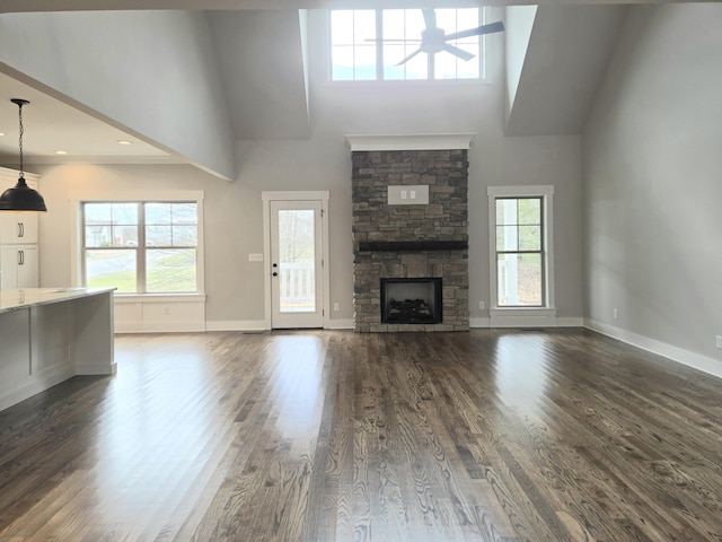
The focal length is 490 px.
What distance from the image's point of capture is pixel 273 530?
88.1 inches

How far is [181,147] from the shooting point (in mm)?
5379

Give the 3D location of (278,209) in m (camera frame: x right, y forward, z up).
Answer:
(-1.33, 7.92, 0.99)

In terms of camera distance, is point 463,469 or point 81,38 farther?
point 81,38

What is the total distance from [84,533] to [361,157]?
20.8 ft

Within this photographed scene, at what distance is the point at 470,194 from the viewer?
791 cm

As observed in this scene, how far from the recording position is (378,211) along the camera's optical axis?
7.68m

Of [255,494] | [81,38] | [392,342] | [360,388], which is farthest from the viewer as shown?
[392,342]

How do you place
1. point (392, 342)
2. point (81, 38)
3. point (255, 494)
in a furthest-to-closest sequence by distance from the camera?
point (392, 342)
point (81, 38)
point (255, 494)

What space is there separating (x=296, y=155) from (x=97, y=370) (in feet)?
14.3

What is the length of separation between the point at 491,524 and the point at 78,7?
3541 mm

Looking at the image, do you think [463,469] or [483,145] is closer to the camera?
[463,469]

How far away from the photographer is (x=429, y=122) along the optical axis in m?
7.86

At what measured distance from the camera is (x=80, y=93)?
3.44 m

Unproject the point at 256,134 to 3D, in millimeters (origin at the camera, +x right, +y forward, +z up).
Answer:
(-1655, 7836, 2156)

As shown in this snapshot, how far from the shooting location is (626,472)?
2777 millimetres

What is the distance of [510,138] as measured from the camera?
791 centimetres

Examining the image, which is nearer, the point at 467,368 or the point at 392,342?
the point at 467,368

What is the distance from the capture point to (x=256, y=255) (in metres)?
7.93

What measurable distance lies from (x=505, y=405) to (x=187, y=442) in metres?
2.42

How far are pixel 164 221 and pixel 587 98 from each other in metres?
6.79

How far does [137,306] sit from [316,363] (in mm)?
3815

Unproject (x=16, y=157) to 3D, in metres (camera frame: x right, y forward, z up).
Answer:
(-5.14, 7.37, 1.69)
